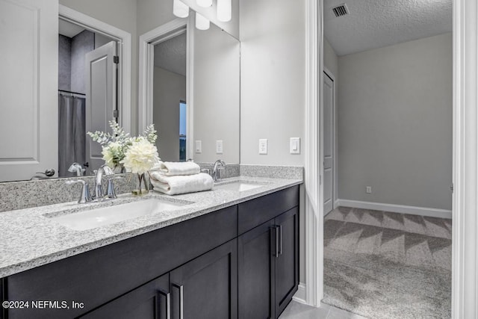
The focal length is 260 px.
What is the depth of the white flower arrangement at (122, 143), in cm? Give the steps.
Opposite edges: (86, 133), (156, 133)
Actual span ≈ 33.2 cm
Span in pixels = 156 − 86 = 70 px
Depth = focal length × actual span ÷ span in pixels = 260 × 33.2 ÷ 70 = 123.3 cm
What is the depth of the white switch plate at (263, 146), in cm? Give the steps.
Opposite edges: (263, 138), (262, 154)
Actual span ≈ 12.4 cm
Span in pixels = √((263 − 262)² + (154 − 138)²) = 16 px
Depth = focal length × actual span ÷ span in pixels = 260 × 12.4 ÷ 16 = 201.5 cm
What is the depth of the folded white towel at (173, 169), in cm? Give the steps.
Opposite edges: (151, 169), (200, 168)
Actual span ≈ 26.4 cm
Span in pixels = √((200 − 151)² + (169 − 168)²) = 49 px
Depth = focal length × actual span ÷ span in pixels = 260 × 26.4 ÷ 49 = 140.1 cm
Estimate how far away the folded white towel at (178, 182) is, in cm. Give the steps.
Opposite edges: (150, 182), (214, 184)
Actual span ≈ 32.8 cm
Span in pixels = √((214 − 150)² + (184 − 182)²) = 64 px
Depth = focal length × actual span ÷ span in pixels = 260 × 32.8 ÷ 64 = 133.2 cm
